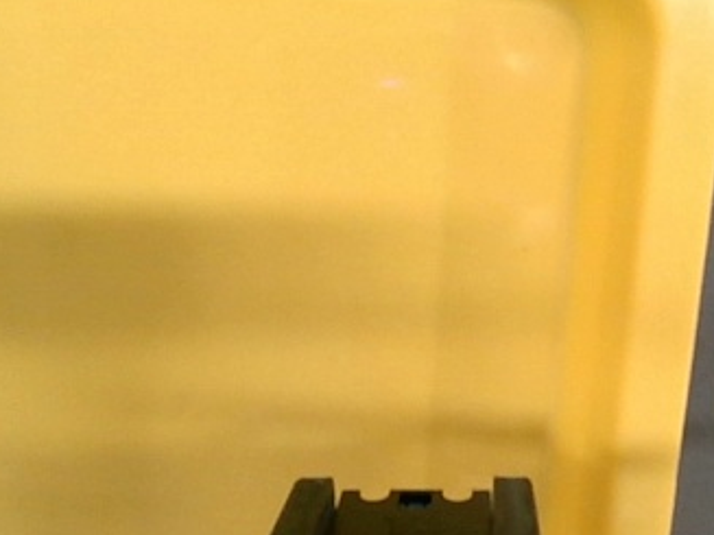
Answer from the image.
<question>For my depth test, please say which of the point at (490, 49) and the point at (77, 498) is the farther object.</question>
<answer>the point at (77, 498)</answer>
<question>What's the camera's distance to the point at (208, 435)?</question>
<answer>approximately 217mm</answer>
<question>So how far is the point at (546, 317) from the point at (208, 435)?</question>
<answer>approximately 89mm</answer>
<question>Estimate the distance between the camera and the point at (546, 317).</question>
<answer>approximately 205mm</answer>
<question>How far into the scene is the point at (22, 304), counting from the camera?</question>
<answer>approximately 211mm</answer>
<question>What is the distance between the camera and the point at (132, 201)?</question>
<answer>approximately 204mm</answer>
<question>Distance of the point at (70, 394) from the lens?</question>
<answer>approximately 216mm</answer>
